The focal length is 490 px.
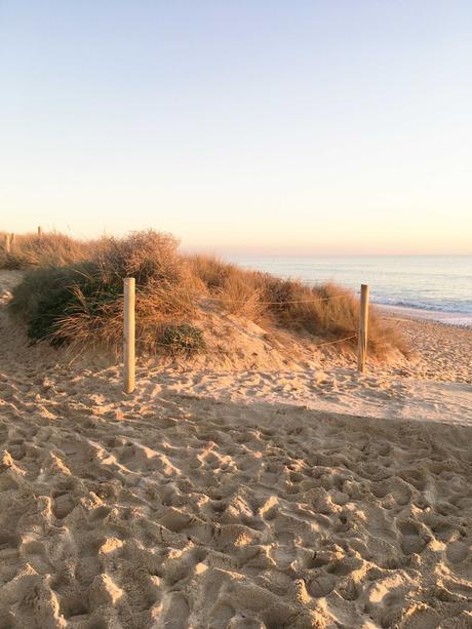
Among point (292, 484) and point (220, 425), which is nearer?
point (292, 484)

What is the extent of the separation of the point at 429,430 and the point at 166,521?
132 inches

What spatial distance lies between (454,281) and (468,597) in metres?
47.5

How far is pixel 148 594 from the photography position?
2.67 meters

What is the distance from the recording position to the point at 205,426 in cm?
543

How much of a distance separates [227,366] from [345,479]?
13.7 feet

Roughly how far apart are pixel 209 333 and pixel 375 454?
451cm

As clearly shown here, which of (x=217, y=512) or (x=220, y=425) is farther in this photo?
(x=220, y=425)

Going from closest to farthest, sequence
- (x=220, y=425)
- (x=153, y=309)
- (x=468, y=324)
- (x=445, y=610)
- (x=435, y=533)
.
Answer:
(x=445, y=610) < (x=435, y=533) < (x=220, y=425) < (x=153, y=309) < (x=468, y=324)

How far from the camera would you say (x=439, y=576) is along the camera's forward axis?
2941 millimetres

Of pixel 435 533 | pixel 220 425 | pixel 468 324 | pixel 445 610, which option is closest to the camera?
pixel 445 610

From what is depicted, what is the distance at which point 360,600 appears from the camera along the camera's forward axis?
8.86ft

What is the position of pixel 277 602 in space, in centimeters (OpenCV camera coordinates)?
(22, 153, 261)

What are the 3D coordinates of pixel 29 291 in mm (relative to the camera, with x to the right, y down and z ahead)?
(-4254, -464, 10141)

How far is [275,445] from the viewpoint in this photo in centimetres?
497

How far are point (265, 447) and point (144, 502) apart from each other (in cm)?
158

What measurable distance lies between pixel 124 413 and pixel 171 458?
4.49 feet

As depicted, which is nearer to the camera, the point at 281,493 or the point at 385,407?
the point at 281,493

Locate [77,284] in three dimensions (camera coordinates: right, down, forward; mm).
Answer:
(-2807, -527, 8727)

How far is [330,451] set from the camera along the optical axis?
4.86 meters

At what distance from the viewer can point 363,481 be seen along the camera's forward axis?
4230mm

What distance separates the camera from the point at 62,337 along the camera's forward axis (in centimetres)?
817

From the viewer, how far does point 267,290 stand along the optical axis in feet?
38.2
